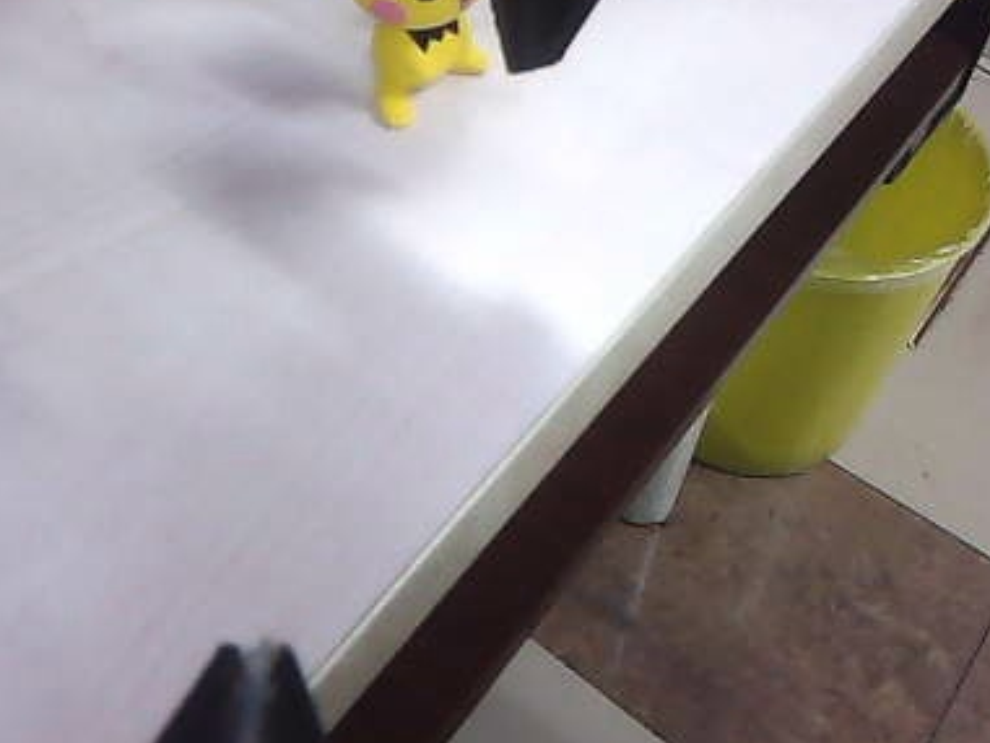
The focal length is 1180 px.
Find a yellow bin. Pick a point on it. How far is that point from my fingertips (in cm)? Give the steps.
Where the fingertips would meet: pixel (260, 686), depth ~ 9.5 cm
Yellow bin: pixel (788, 403), depth ~ 91.0 cm
Forward = object depth - fingertip depth = 91.0 - 9.5 = 81.5 cm
Right of the fingertips ~ 32.7 cm
Down from the fingertips ~ 10.9 cm
Total distance = sqrt(forward**2 + right**2 + down**2) = sqrt(81.5**2 + 32.7**2 + 10.9**2) = 88.5 cm
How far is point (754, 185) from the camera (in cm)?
24.4
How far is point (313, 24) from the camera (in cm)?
28.2
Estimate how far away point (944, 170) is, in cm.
85.8
